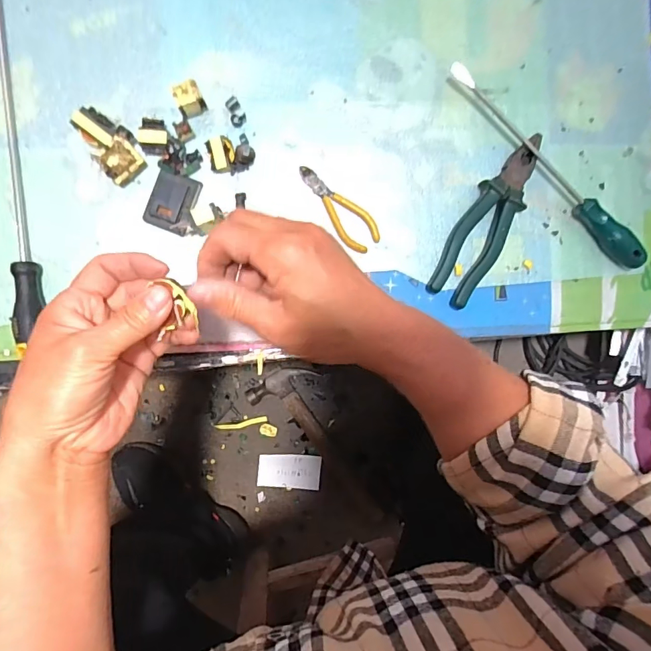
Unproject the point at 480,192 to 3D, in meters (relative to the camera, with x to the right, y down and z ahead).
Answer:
(0.165, -0.141, 0.463)

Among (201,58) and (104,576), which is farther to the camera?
(201,58)

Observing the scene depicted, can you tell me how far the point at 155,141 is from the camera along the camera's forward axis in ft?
1.429

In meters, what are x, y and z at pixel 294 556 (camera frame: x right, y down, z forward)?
(-0.053, 0.399, 0.756)

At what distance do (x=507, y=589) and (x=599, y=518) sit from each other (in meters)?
0.068

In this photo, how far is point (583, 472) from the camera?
251mm

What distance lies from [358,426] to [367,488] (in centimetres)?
10.5

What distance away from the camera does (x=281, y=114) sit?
0.452 metres

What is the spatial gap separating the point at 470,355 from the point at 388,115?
11.92 inches

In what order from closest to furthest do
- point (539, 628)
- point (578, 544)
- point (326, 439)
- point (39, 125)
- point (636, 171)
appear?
point (539, 628)
point (578, 544)
point (39, 125)
point (636, 171)
point (326, 439)

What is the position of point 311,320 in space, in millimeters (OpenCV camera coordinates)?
(-8, -3, 246)

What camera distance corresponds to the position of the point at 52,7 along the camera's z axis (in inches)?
17.12

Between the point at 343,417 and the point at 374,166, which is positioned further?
the point at 343,417

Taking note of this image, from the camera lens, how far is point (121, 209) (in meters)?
0.444

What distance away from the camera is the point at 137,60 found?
442mm

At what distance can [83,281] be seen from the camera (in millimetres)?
273

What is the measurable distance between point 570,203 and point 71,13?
0.550 m

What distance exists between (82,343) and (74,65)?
1.158 feet

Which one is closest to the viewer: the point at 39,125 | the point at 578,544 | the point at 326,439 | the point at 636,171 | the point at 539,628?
the point at 539,628

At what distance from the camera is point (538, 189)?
1.554 ft

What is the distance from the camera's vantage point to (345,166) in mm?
458

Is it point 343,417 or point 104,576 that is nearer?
point 104,576

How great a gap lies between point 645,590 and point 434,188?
0.377 meters
